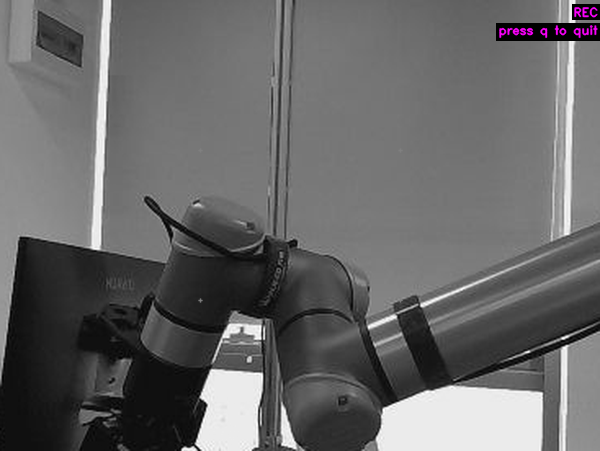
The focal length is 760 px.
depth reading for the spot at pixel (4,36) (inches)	97.6
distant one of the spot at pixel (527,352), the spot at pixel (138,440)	spot at pixel (138,440)
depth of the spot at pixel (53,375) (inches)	40.7
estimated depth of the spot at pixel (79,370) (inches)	43.5
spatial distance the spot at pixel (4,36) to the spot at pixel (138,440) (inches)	82.5
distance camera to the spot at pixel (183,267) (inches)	26.3
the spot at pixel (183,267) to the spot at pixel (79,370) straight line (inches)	20.5
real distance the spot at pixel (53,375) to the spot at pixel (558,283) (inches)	28.8
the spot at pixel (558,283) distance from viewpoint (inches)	22.0
